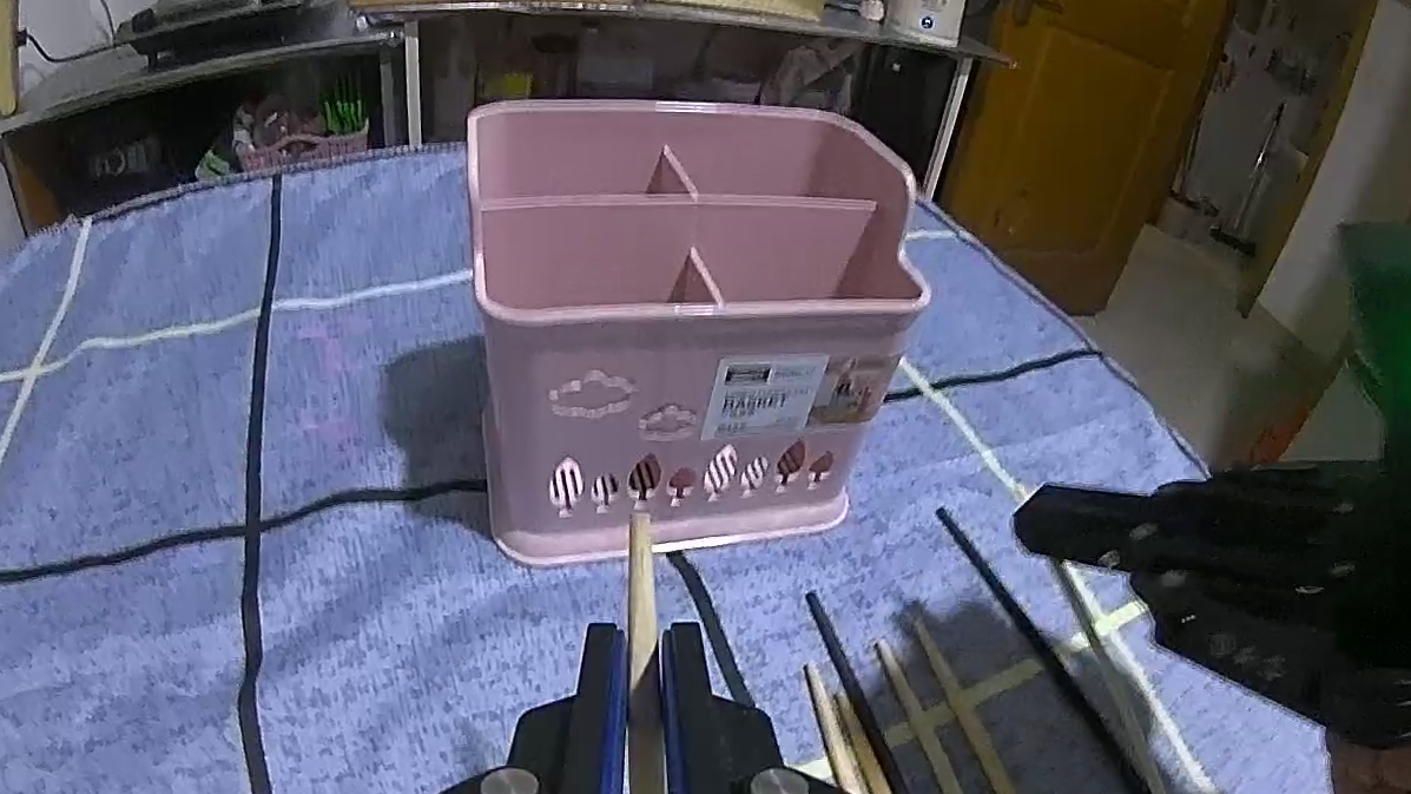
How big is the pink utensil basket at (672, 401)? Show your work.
True size ≈ 17.1 cm
Opposite edges: (689, 104), (719, 543)
Apparent size = √((719 - 689)² + (543 - 104)²) = 440 px
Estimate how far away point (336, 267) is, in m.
0.39
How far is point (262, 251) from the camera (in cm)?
39.4
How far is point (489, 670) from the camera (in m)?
0.23
